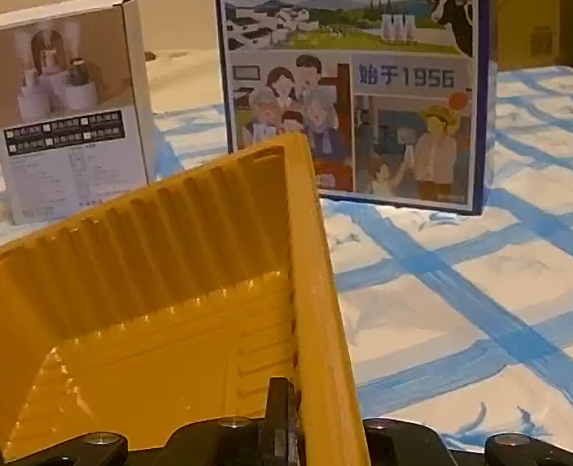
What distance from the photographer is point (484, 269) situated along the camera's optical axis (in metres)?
0.389

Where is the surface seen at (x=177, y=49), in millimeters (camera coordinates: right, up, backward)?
(-242, 406, -1293)

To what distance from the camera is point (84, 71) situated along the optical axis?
479 millimetres

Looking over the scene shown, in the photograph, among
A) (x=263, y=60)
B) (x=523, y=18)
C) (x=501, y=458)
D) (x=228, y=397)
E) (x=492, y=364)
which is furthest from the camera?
(x=523, y=18)

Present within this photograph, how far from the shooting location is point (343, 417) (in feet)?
0.344

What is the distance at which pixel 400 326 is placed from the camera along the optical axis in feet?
1.118

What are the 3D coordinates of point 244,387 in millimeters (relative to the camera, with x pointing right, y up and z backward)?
(-17, -62, -239)

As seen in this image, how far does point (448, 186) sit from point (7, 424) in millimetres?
360

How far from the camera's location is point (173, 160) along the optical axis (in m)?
0.638

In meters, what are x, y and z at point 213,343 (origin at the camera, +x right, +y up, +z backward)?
(-0.034, -0.051, -0.276)

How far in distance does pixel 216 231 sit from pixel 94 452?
0.223 meters

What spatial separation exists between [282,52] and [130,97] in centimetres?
13.3

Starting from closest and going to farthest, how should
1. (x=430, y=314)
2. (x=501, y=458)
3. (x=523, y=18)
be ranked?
(x=501, y=458) → (x=430, y=314) → (x=523, y=18)

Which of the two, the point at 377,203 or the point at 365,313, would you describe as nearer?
the point at 365,313

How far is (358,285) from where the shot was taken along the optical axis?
15.18 inches

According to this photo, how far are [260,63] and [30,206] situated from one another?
0.790 feet

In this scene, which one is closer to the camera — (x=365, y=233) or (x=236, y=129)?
(x=365, y=233)

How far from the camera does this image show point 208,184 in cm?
29.6

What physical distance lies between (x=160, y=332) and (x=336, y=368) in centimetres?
19.7

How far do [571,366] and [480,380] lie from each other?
52 millimetres

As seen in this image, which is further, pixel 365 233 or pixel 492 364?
pixel 365 233

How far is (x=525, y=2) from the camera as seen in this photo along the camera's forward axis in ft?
3.009

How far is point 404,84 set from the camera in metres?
0.454
